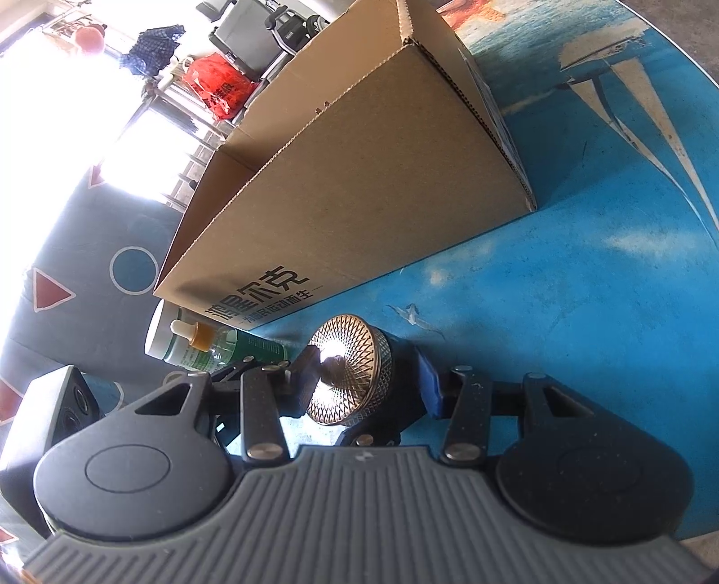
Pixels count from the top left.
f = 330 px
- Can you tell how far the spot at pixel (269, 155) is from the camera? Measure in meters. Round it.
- around 0.41 m
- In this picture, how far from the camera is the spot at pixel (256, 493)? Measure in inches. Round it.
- around 2 in
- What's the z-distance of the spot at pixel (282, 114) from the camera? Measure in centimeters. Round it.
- around 35 cm
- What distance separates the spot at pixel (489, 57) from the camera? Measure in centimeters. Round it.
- around 25 cm
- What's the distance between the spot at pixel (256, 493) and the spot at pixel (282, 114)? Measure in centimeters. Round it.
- around 39 cm
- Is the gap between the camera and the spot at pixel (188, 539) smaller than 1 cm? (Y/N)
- N
